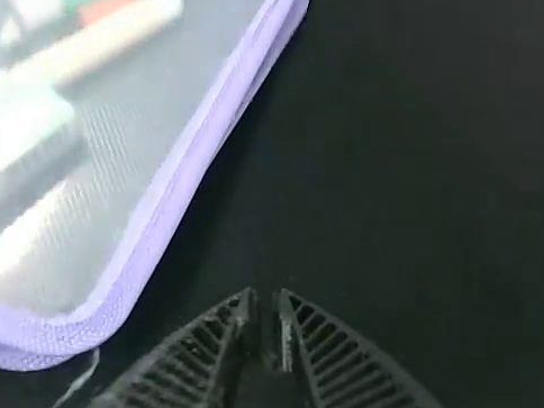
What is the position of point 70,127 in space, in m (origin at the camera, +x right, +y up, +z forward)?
(-0.070, 0.026, 0.186)

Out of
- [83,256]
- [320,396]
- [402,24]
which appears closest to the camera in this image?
[320,396]

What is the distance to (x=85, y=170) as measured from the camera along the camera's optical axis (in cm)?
18.1

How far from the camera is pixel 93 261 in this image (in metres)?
0.170

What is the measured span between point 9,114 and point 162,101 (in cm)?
5.1

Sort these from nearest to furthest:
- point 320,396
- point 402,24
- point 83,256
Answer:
point 320,396 < point 83,256 < point 402,24

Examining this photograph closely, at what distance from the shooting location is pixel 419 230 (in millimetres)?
200

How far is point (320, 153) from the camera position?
0.204m

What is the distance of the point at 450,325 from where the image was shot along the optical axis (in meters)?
0.186

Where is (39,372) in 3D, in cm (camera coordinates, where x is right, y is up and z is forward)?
(-6.9, -5.1, 15.6)

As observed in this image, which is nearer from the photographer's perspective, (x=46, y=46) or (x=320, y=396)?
(x=320, y=396)

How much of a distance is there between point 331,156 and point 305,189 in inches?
0.75

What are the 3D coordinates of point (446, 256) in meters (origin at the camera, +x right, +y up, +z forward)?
(0.070, -0.021, 0.197)

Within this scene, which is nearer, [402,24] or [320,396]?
[320,396]

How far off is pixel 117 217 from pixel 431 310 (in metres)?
0.119

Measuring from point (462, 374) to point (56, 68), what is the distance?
18.6 cm

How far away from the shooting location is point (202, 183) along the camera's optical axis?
190 mm

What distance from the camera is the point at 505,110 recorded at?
0.233m

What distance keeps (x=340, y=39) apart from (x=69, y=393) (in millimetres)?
175

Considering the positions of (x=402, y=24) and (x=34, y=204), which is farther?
(x=402, y=24)

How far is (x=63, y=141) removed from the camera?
7.23 inches

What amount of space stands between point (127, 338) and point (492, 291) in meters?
0.138

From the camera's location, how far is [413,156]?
21.3 cm
